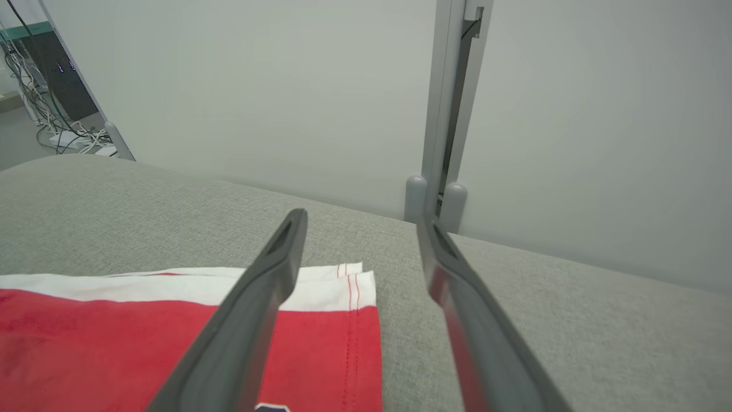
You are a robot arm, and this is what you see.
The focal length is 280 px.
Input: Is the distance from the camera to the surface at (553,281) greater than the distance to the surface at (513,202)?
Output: No
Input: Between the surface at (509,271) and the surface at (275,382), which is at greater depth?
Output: surface at (509,271)
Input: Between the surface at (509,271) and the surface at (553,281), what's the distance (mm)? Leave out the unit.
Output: 30
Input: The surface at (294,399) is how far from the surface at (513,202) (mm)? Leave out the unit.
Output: 448
